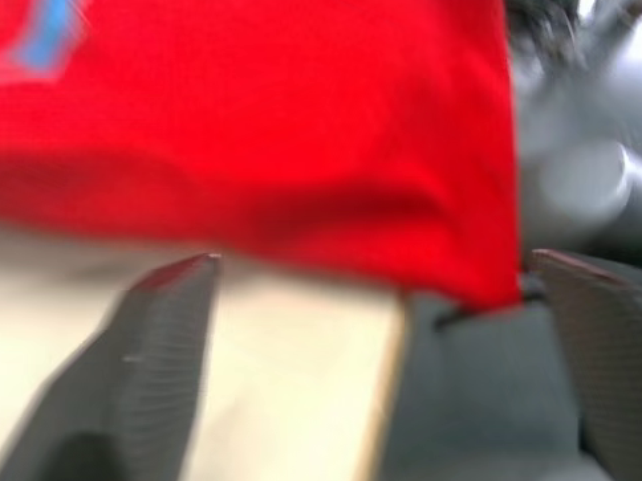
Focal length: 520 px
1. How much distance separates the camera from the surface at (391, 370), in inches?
Maybe 5.7 in.
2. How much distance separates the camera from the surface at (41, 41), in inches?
Maybe 6.7 in.
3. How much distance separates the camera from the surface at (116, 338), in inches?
Maybe 2.6 in.
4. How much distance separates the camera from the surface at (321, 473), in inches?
Maybe 5.0 in.
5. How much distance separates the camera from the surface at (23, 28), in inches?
Maybe 6.8 in.
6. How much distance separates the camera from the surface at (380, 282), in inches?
Maybe 6.1 in.
